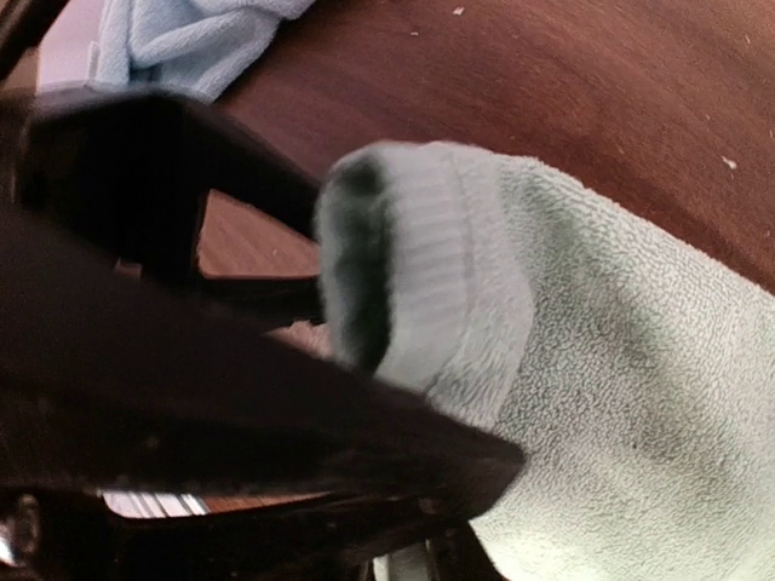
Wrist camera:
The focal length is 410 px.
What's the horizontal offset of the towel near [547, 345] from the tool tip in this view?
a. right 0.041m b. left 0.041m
a
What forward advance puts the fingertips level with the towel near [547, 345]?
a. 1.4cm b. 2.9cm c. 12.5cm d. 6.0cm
b
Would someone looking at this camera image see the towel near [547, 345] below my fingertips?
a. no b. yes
a
